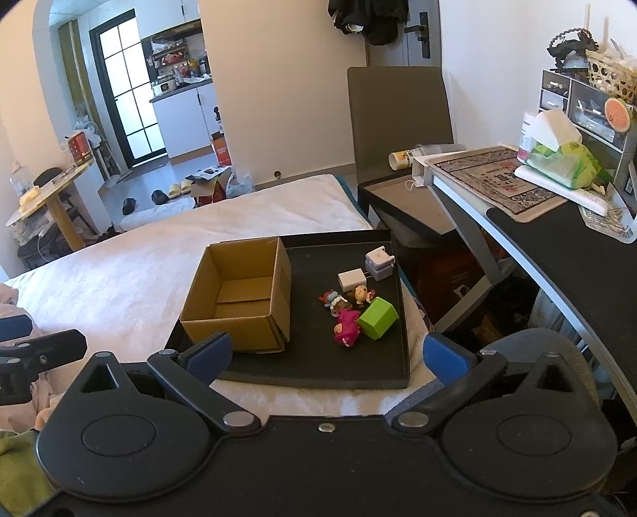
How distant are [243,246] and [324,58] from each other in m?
1.380

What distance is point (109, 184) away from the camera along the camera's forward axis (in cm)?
246.3

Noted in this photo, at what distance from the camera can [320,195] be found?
79.0cm

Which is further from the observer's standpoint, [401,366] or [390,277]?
[390,277]

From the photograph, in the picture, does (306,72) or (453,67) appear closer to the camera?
(453,67)

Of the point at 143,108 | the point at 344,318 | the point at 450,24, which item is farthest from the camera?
the point at 143,108

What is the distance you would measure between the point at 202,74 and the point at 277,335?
2.875 m

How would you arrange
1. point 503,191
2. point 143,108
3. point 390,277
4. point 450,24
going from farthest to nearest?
1. point 143,108
2. point 450,24
3. point 390,277
4. point 503,191

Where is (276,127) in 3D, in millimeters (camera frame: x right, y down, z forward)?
(-290, -775, 1571)

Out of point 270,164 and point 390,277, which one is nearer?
point 390,277

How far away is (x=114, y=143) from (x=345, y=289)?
342.9 centimetres

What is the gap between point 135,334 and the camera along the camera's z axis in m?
0.492

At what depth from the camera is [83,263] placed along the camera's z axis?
0.730 metres

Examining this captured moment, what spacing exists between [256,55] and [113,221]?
1.597m

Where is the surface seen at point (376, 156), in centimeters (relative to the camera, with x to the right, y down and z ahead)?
(16.1, -34.4, 91.4)

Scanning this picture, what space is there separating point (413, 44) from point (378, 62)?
0.408m

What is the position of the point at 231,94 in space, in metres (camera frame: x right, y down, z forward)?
(-0.519, -0.912, 1.372)

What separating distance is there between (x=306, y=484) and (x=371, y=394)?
0.385 meters

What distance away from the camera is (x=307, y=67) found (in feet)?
4.516

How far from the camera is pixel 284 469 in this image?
42 mm

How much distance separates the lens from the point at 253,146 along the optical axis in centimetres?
160.7

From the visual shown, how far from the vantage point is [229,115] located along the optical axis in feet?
4.753

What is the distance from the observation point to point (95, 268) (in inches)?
27.63
